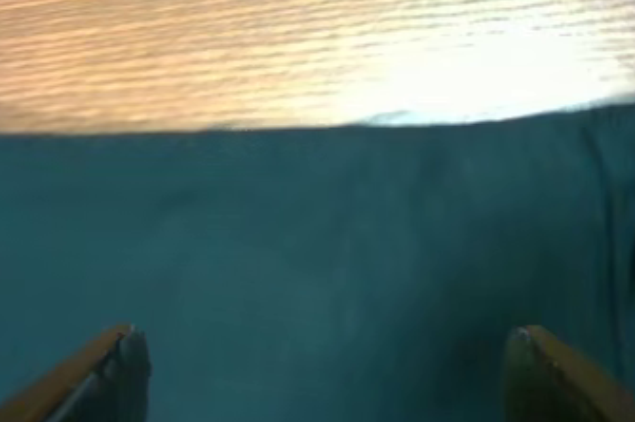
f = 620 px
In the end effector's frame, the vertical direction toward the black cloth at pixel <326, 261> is down.
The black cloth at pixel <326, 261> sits 177 mm from the gripper's fingertips.
